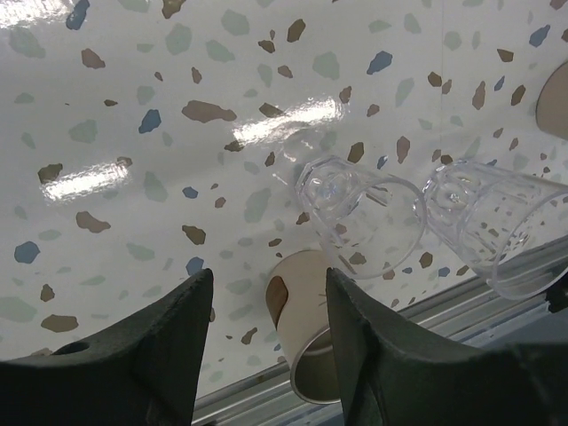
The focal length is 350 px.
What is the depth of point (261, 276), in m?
0.270
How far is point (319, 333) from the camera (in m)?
0.197
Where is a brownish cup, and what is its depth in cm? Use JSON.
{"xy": [306, 341], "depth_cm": 20.0}
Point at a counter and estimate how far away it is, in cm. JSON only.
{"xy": [134, 133], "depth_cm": 19.6}
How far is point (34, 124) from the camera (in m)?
0.178
